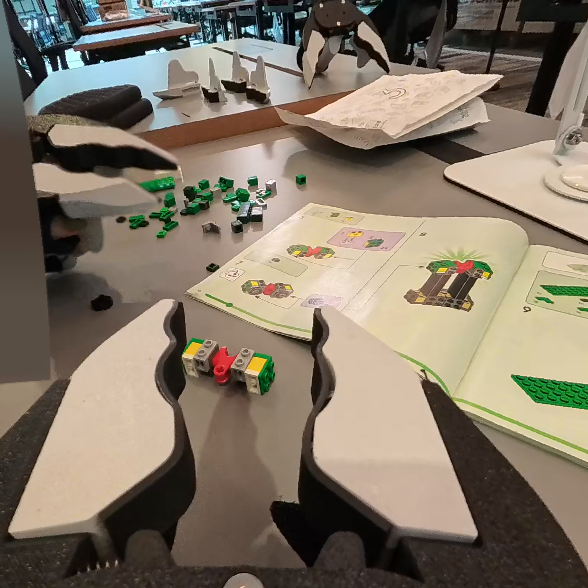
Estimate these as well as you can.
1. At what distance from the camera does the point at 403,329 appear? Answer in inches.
8.8 inches
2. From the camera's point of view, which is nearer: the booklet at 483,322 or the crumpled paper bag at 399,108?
the booklet
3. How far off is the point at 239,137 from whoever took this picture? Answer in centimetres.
60.5 centimetres
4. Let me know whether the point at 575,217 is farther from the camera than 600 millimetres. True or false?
false
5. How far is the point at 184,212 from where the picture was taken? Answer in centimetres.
39.7 centimetres
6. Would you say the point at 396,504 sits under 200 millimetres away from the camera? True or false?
true
